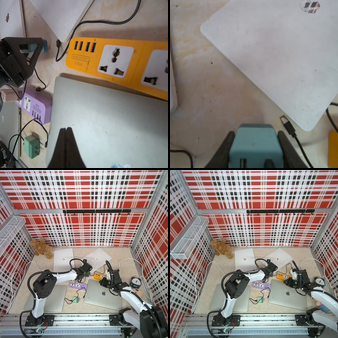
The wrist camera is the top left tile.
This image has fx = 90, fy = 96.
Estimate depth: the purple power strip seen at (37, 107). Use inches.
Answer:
approx. 8.3 in
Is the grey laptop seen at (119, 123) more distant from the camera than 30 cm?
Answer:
no
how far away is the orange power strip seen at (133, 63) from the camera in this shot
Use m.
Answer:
approx. 0.121 m
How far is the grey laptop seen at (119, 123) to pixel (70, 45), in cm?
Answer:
approx. 13.6 cm
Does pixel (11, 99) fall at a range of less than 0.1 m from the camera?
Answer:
no
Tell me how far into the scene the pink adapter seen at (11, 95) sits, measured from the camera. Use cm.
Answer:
approx. 21.7 cm
